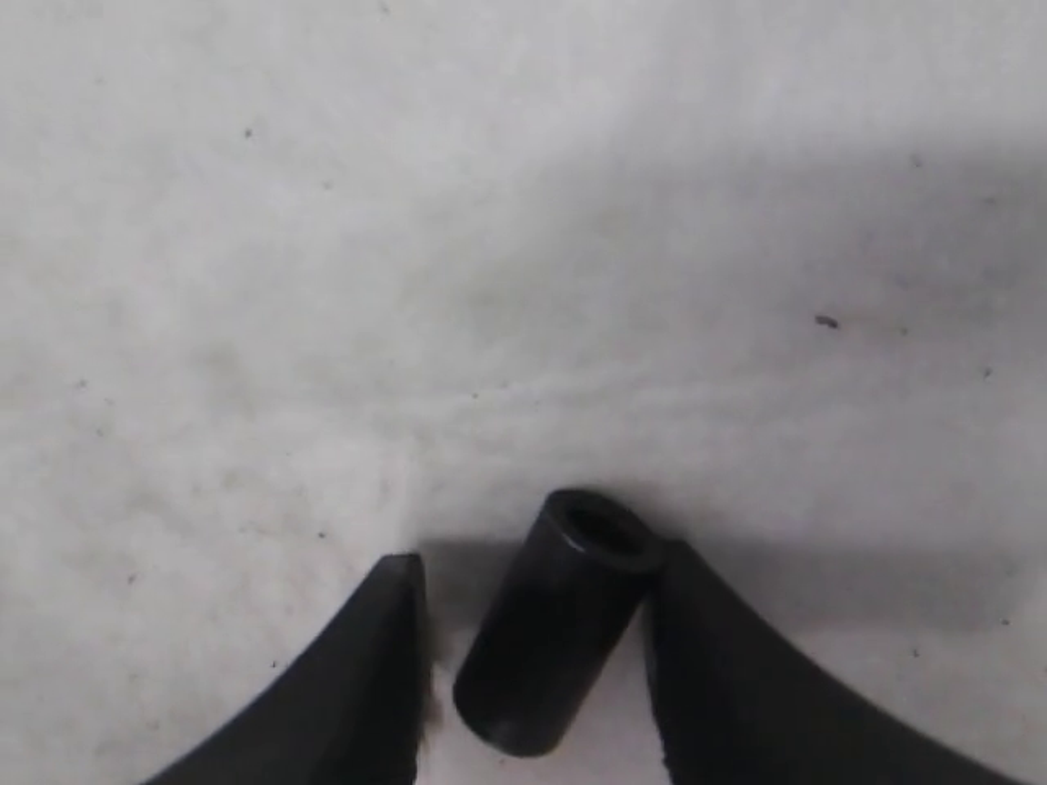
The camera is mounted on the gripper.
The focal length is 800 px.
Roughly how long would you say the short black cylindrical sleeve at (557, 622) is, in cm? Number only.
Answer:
3.9
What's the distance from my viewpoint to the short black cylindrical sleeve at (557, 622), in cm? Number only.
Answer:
10.9
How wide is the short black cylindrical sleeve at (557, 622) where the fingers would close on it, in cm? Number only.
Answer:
1.8
